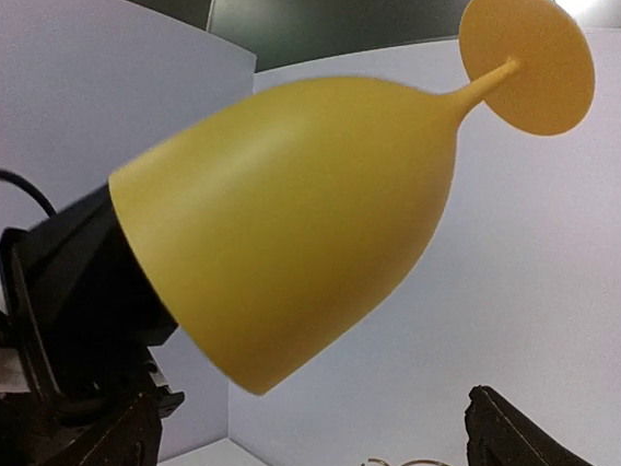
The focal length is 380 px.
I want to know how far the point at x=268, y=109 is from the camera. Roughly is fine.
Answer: About 0.09 m.
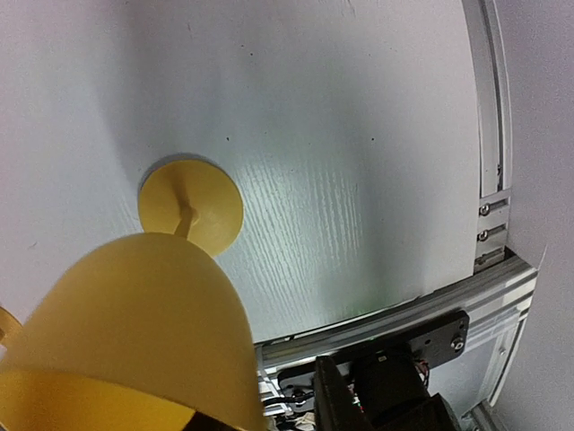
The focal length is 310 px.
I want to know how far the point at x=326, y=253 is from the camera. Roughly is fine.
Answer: About 0.23 m.
